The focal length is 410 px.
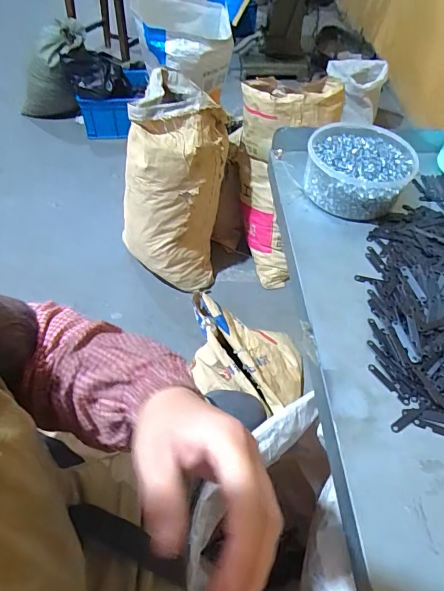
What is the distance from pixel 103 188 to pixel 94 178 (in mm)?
69

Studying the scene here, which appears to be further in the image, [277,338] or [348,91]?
[348,91]

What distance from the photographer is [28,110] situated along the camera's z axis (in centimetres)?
203.8

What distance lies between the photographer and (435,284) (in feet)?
1.571

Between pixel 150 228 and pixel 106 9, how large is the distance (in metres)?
1.682

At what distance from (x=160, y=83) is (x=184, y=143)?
24.5cm

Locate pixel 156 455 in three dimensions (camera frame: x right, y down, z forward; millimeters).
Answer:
(-39, 94, 239)

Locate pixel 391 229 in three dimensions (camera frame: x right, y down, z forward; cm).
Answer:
(23.5, -9.2, 56.3)

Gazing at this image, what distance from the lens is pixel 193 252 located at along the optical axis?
1.428 metres

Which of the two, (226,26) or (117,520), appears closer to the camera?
(117,520)

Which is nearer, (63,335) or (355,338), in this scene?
(63,335)

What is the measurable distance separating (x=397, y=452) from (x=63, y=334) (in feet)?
1.085

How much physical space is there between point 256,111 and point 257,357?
2.490ft

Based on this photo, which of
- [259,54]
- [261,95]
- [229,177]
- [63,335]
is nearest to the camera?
[63,335]

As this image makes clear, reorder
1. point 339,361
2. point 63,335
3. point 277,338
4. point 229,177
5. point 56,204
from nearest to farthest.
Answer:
point 63,335 < point 339,361 < point 277,338 < point 229,177 < point 56,204

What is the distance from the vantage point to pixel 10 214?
1973 millimetres

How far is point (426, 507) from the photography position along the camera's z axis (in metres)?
0.346

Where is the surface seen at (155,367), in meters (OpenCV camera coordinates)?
(-0.052, 0.056, 0.315)

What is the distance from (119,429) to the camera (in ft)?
1.045

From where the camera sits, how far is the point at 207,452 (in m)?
0.235

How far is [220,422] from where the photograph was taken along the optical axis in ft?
0.817

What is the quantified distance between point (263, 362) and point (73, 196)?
4.193 feet

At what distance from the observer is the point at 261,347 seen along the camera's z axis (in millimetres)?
1226
